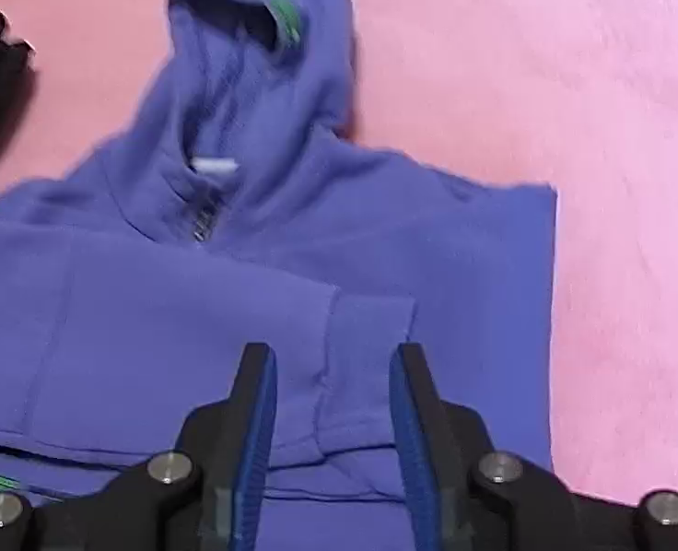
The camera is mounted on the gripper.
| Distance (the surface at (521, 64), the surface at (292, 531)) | 40.2cm. |
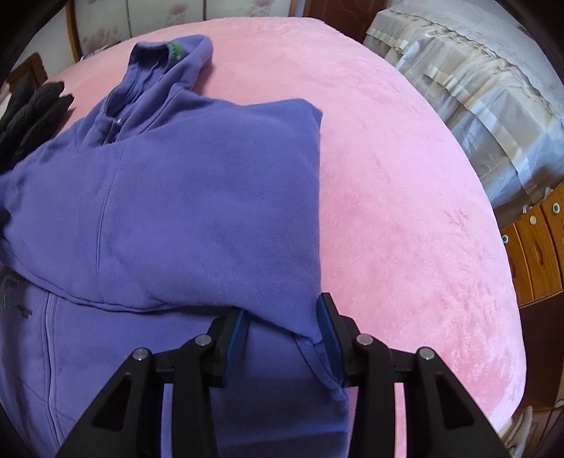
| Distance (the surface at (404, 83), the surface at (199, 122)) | 47.4cm. |
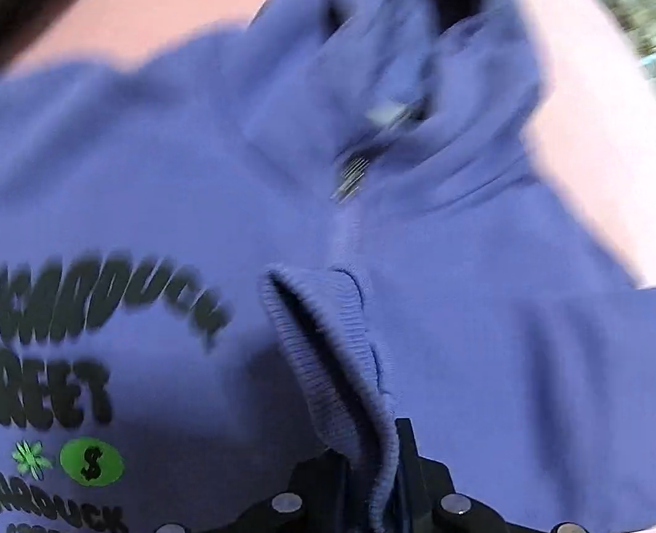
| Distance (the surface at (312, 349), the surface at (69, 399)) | 10.4cm. |
